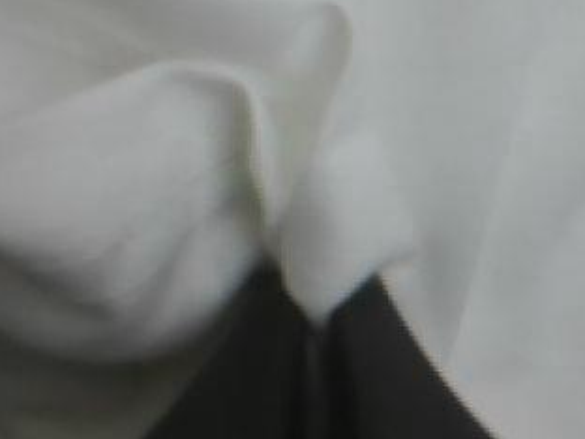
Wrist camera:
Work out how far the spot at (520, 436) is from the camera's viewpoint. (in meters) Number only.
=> 0.152
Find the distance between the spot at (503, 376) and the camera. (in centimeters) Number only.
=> 14.9
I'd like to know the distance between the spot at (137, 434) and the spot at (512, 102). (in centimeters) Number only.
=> 6.9
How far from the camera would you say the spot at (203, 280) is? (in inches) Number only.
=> 4.7
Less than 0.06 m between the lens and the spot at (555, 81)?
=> no
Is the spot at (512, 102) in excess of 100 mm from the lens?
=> yes
